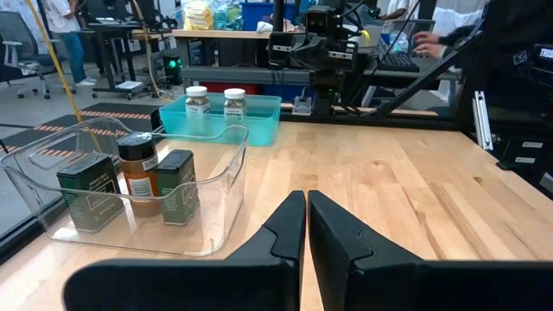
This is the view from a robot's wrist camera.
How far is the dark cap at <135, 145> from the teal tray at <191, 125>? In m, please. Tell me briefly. Around 0.275 metres.
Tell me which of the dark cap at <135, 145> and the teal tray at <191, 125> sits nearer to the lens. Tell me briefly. The dark cap is nearer.
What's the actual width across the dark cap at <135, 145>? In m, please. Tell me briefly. Something like 0.042 metres.
